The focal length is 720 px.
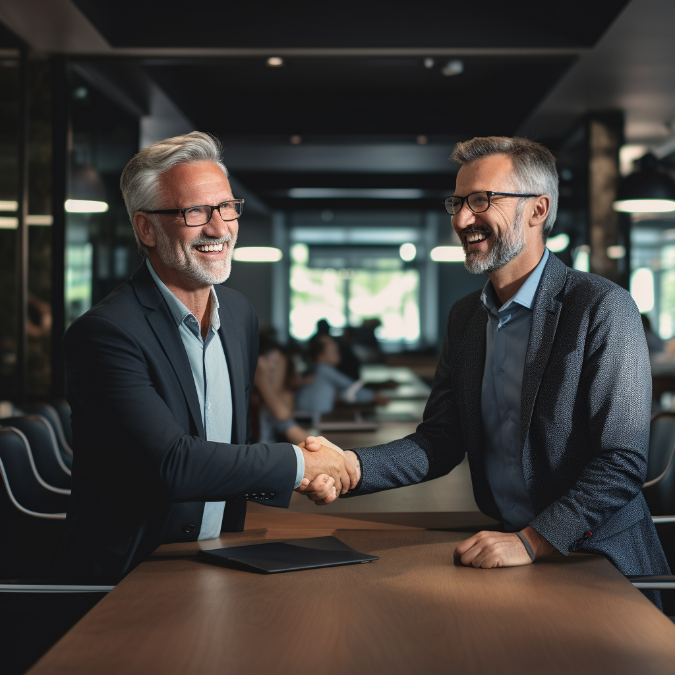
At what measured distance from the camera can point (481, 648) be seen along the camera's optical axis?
3.22ft

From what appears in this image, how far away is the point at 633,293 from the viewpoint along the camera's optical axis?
734 cm

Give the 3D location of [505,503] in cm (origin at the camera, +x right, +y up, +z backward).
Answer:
(40, -40, -171)

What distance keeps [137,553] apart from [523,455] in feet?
2.84

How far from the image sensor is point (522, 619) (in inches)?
42.7

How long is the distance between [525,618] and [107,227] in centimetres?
524

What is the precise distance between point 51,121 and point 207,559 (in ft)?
14.7

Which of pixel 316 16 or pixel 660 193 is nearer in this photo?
pixel 316 16

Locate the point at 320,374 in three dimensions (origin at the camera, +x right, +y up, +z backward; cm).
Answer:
(-14, -31, -609)

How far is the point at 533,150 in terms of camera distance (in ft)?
5.82

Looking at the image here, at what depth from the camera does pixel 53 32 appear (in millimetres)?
4625

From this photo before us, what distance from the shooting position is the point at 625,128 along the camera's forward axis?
24.0 ft

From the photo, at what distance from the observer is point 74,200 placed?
513cm

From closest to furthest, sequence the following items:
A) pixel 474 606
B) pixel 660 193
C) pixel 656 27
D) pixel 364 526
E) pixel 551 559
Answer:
pixel 474 606 → pixel 551 559 → pixel 364 526 → pixel 656 27 → pixel 660 193

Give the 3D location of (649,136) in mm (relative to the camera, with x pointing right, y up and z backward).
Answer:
(3341, 2155, -7730)

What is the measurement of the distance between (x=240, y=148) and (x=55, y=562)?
27.0 feet

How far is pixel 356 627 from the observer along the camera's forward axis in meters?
1.05

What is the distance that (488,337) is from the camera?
1.85 m

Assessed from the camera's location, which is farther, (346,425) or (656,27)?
(656,27)

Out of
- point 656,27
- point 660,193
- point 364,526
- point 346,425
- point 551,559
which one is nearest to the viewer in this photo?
point 551,559

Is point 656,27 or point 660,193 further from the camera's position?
point 660,193

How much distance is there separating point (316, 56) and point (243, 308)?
138 inches

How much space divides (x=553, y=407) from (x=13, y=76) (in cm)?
457
